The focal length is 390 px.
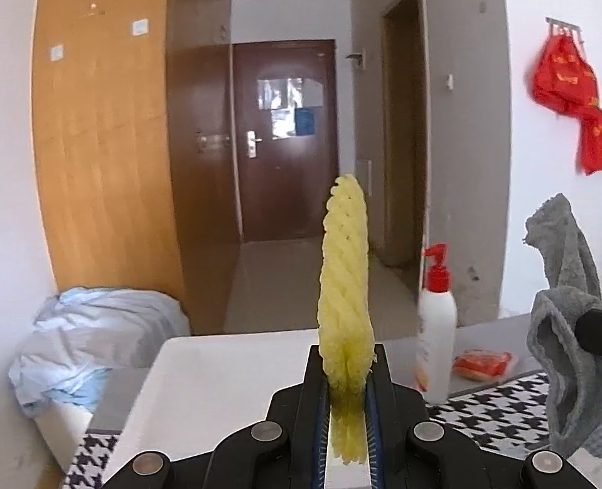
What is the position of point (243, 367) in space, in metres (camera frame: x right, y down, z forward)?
(-0.050, 0.102, 0.311)

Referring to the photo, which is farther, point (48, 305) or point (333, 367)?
point (48, 305)

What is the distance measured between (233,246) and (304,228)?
3.304 ft

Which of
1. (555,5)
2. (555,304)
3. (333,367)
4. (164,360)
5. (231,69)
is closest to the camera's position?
(333,367)

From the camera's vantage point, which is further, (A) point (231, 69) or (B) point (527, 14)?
(A) point (231, 69)

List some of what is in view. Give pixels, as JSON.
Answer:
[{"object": "yellow foam net sheet", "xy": [346, 297]}, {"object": "white foam box", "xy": [192, 385]}]

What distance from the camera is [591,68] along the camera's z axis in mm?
1132

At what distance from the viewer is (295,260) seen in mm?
3312

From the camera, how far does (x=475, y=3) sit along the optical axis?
1.32 m

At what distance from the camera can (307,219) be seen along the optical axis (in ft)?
13.01

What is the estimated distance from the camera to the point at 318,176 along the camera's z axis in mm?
3869

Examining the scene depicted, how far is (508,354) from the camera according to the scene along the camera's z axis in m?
0.46

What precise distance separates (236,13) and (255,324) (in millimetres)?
3017

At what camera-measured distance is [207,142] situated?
7.055 feet

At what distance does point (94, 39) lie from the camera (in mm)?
1140

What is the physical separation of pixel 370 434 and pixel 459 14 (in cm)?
192.6

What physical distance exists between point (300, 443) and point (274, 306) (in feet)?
7.99

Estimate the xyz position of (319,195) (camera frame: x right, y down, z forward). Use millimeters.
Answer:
(182, -498, 3922)
